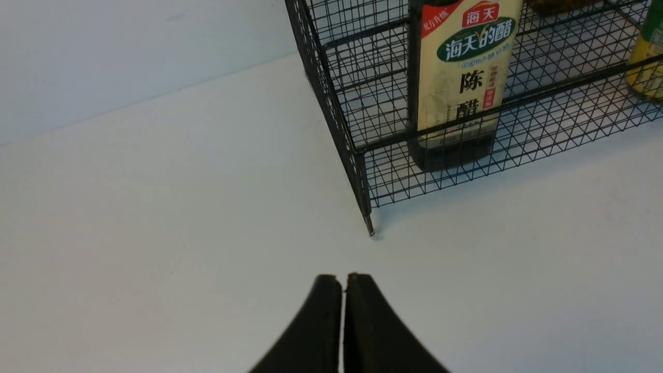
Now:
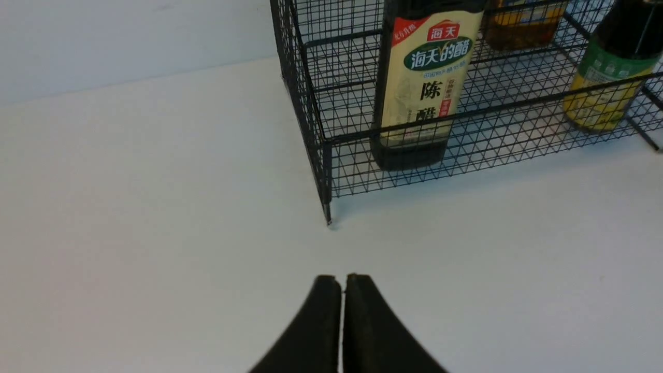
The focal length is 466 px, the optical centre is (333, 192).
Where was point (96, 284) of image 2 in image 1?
[135, 320]
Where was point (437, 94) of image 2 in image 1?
[479, 84]
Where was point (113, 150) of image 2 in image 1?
[143, 175]
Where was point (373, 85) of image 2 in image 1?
[405, 77]
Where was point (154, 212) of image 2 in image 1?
[187, 238]
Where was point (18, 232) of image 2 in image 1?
[56, 270]
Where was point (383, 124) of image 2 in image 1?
[419, 125]
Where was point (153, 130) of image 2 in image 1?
[181, 150]
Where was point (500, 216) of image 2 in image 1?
[563, 210]
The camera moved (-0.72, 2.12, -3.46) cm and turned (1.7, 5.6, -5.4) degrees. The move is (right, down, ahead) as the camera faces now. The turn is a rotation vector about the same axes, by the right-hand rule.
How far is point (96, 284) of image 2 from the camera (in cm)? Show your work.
Same point in image 1: (135, 320)
Lens distortion: small
With the camera's turn undone = (135, 320) rotated by (-1.7, -5.6, 5.4) degrees = (64, 319)
Disparity in y = 319 − 284 = 35 px
Pixels from centre = 319 − 192 = 127 px
Depth = (focal length × move down − pixels from centre × move ahead) / disparity = (466 × 2.12 − 127 × (-3.46)) / 35 = (987.92 − (-439.42)) / 35 = 1427.34 / 35 = 40.8 cm
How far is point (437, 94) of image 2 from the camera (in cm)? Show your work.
Same point in image 1: (479, 84)
Lens distortion: small
With the camera's turn undone = (479, 84) rotated by (-1.7, -5.6, 5.4) degrees = (438, 113)
Disparity in y = 113 − 94 = 19 px
Pixels from centre = 113 − 192 = -79 px
Depth = (focal length × move down − pixels from centre × move ahead) / disparity = (466 × 2.12 − (-79) × (-3.46)) / 19 = (987.92 − 273.34) / 19 = 714.58 / 19 = 37.6 cm
